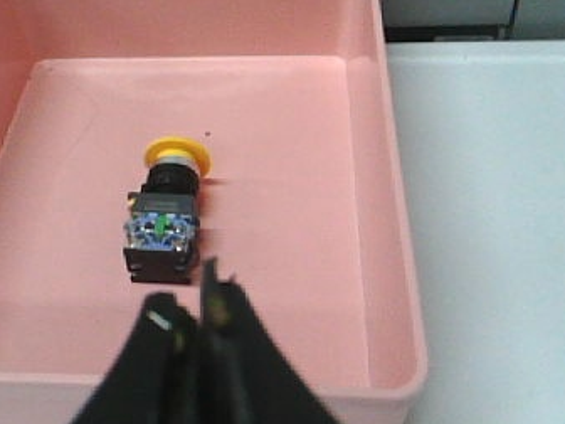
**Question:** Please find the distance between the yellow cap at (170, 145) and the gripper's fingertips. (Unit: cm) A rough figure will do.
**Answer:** Around 35 centimetres to the yellow cap at (170, 145).

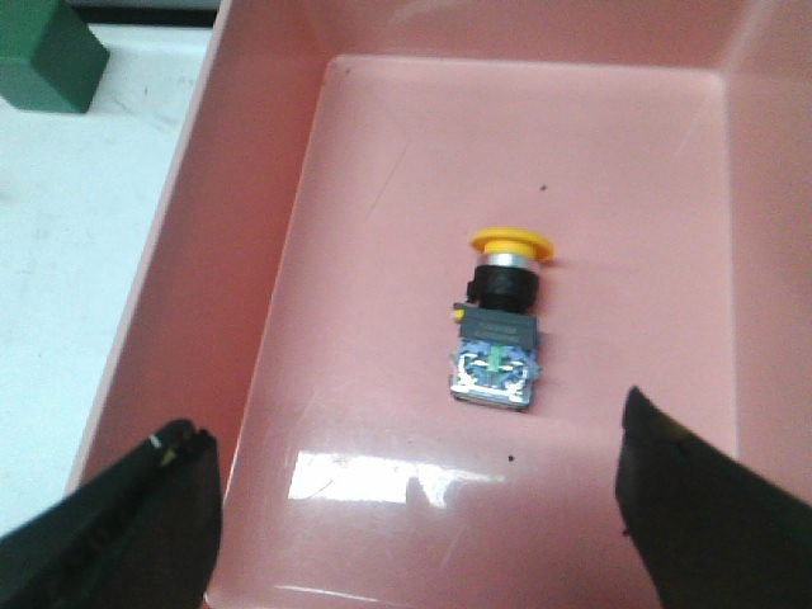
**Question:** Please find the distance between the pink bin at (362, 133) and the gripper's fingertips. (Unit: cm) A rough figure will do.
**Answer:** Around 27 centimetres to the pink bin at (362, 133).

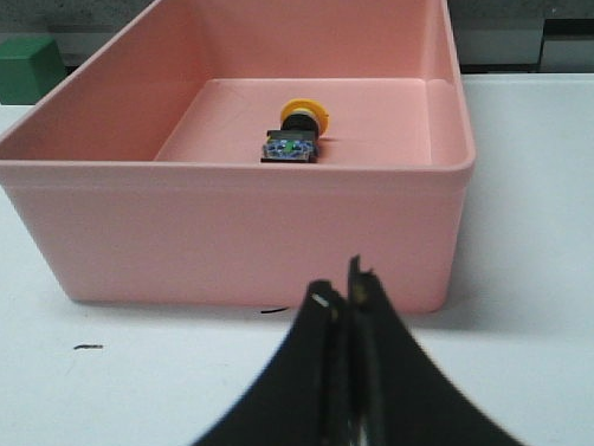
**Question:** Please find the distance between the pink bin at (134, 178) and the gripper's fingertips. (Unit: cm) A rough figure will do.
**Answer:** Around 19 centimetres to the pink bin at (134, 178).

